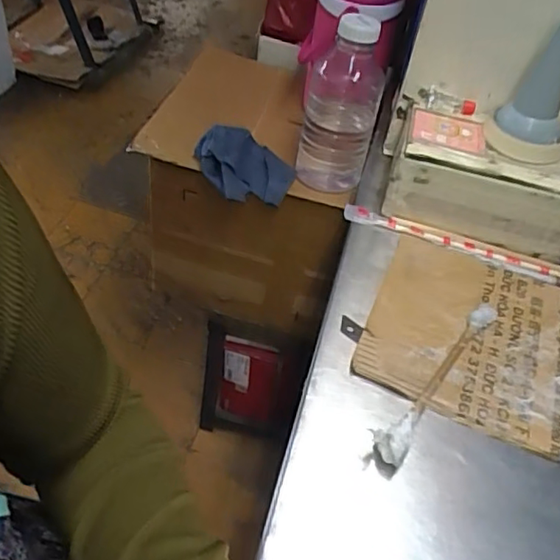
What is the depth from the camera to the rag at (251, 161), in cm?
78.5
